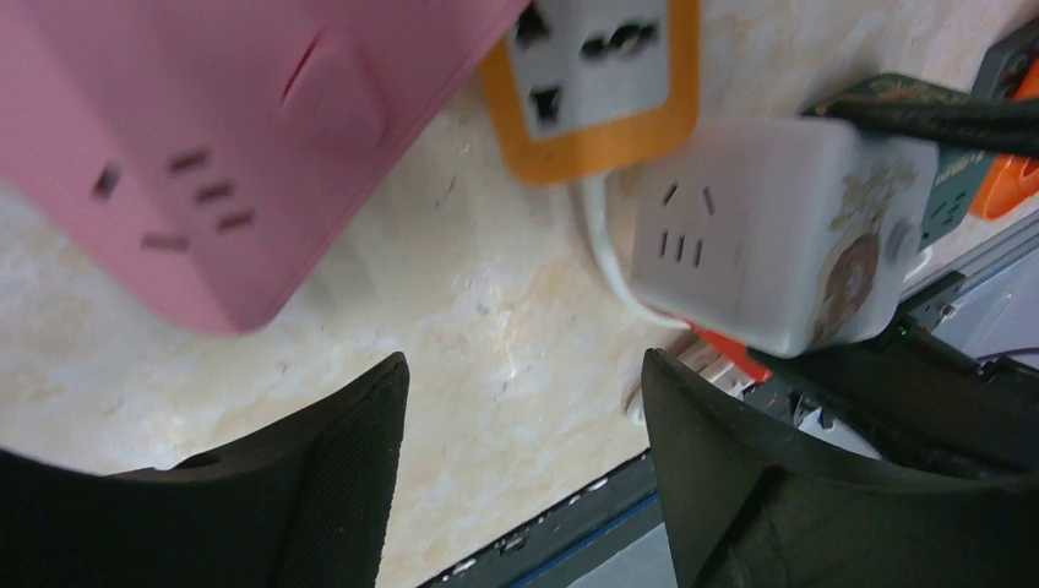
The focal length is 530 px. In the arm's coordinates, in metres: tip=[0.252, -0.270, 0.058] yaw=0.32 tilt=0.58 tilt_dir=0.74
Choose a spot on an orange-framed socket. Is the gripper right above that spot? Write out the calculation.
Orange-framed socket: at (602, 86)
Where the gripper would land: (459, 282)
Error right in the picture ≈ 0.020 m
Error up in the picture ≈ 0.072 m
Picture right, in the arm's axes = (cos(yaw), sin(yaw)) = (cos(0.32), sin(0.32)) = (0.949, 0.315)
Picture up, in the arm's axes = (-sin(yaw), cos(yaw)) = (-0.315, 0.949)
Move = error right × picture right + error up × picture up = 0.020 × (0.949, 0.315) + 0.072 × (-0.315, 0.949) = (-0.004, 0.075) m
Target = tip + move = (0.252, -0.270) + (-0.004, 0.075) = (0.248, -0.195) m
Distance to move = √((-0.004)² + 0.075²) = 0.075 m
Lined up (within 0.02 m)? 0.075 ≥ 0.02, so no
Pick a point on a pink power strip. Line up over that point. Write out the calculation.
Pink power strip: at (184, 123)
Where the gripper would land: (459, 282)
Error right in the picture ≈ -0.060 m
Error up in the picture ≈ 0.077 m
Picture right, in the arm's axes = (cos(yaw), sin(yaw)) = (cos(0.32), sin(0.32)) = (0.949, 0.315)
Picture up, in the arm's axes = (-sin(yaw), cos(yaw)) = (-0.315, 0.949)
Move = error right × picture right + error up × picture up = -0.060 × (0.949, 0.315) + 0.077 × (-0.315, 0.949) = (-0.081, 0.054) m
Target = tip + move = (0.252, -0.270) + (-0.081, 0.054) = (0.171, -0.216) m
Distance to move = √((-0.081)² + 0.054²) = 0.097 m
Lined up to begin with (within 0.02 m)? 0.097 ≥ 0.02, so no
